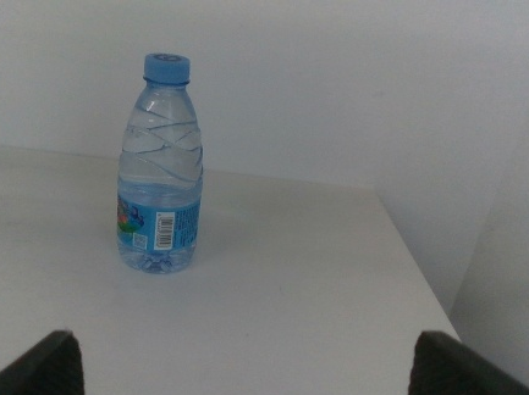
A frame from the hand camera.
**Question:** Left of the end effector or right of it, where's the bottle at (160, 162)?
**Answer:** left

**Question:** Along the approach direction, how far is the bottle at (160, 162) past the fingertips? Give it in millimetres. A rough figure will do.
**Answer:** 303 millimeters

